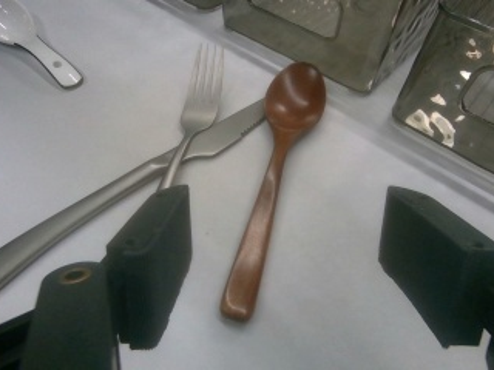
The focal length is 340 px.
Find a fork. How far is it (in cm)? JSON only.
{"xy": [204, 87], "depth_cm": 25.0}
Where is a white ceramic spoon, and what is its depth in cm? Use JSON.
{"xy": [0, 17], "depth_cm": 27.6}
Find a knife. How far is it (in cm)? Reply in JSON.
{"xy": [10, 259], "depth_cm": 16.4}
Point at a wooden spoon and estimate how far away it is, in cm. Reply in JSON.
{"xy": [295, 96], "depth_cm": 22.1}
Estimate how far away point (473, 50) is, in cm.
17.2
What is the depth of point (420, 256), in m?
0.08
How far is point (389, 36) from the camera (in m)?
0.22
